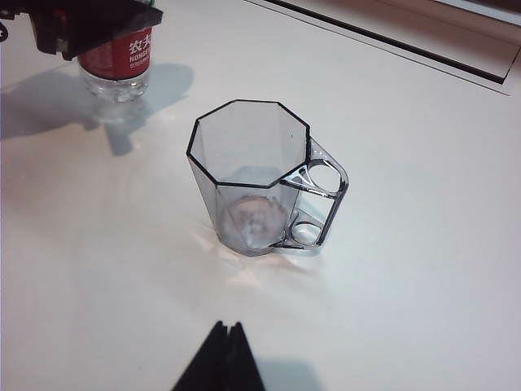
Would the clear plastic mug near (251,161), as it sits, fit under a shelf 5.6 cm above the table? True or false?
false
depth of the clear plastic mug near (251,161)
around 29.6 cm
